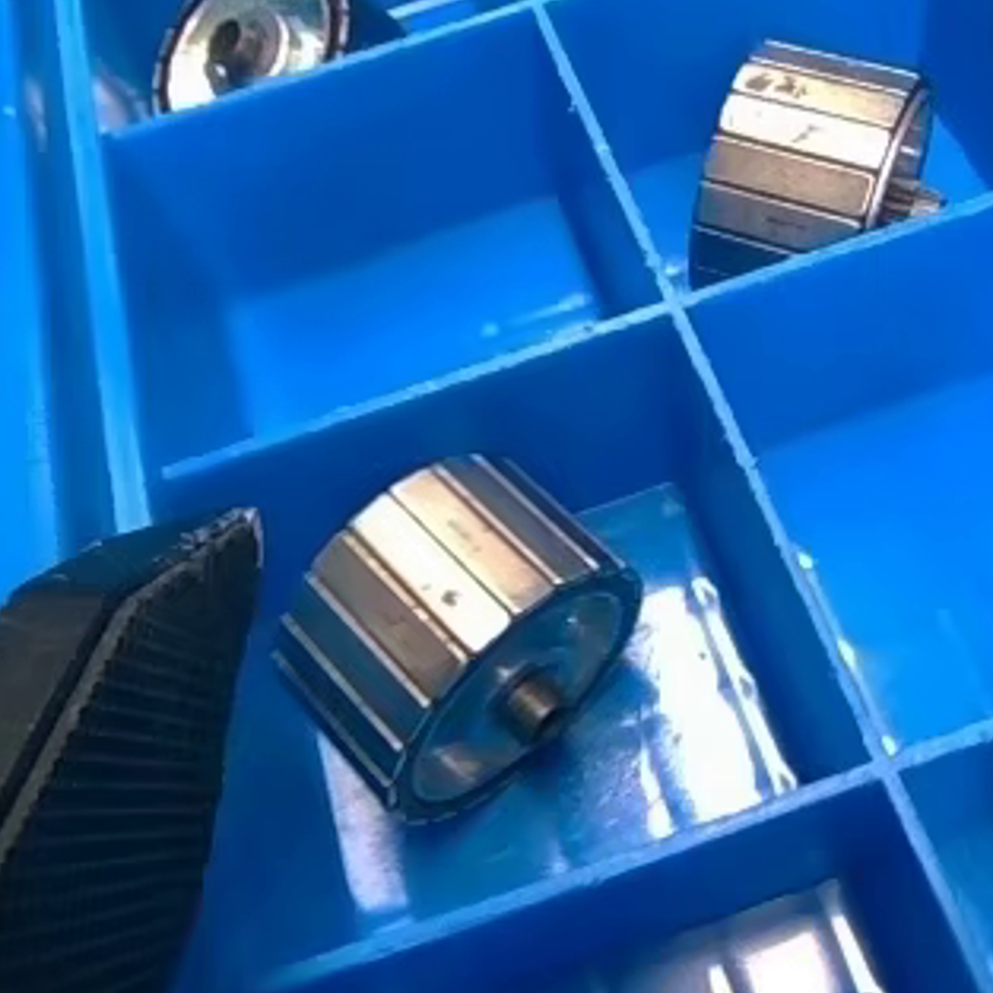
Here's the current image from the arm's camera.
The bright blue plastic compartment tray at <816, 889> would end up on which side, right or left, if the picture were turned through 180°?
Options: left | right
left
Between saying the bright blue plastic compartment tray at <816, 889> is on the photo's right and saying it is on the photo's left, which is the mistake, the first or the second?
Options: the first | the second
the second
